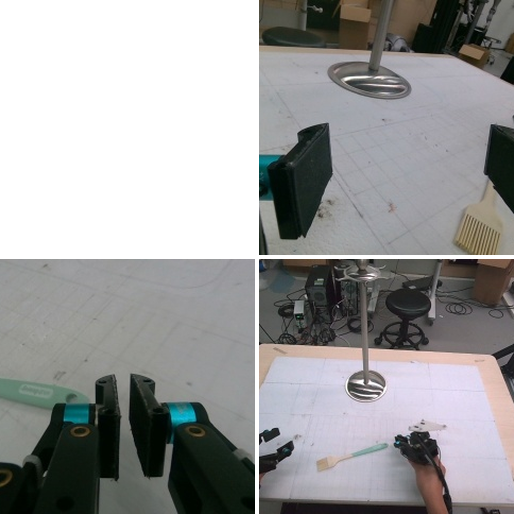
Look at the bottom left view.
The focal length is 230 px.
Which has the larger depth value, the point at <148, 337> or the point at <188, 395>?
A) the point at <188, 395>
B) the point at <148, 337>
B
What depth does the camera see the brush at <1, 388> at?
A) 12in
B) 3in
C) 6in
C
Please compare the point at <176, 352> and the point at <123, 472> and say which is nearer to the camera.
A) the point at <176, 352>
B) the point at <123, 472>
B
